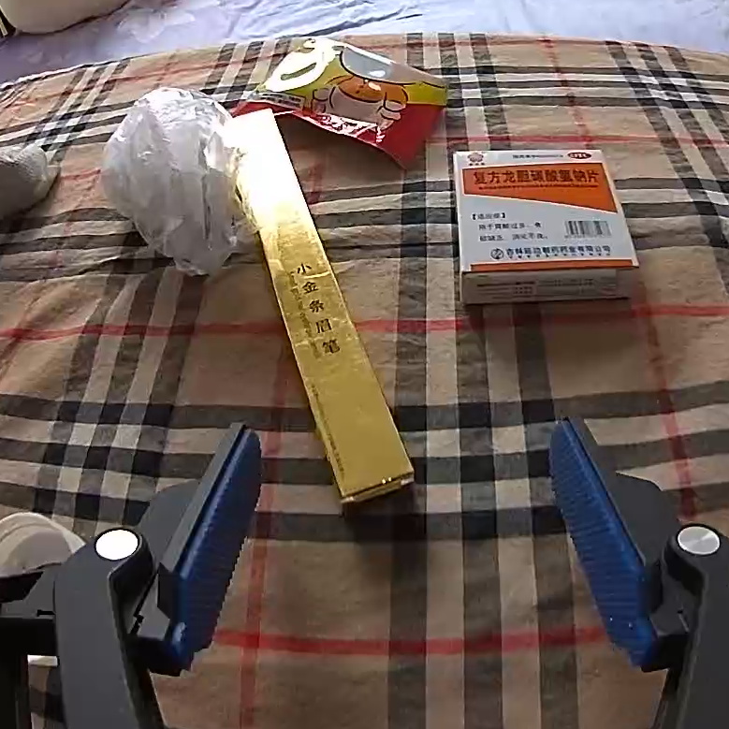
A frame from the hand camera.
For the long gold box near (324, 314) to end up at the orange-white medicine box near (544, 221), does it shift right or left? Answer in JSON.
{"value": "right"}
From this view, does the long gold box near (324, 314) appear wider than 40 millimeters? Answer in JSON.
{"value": false}
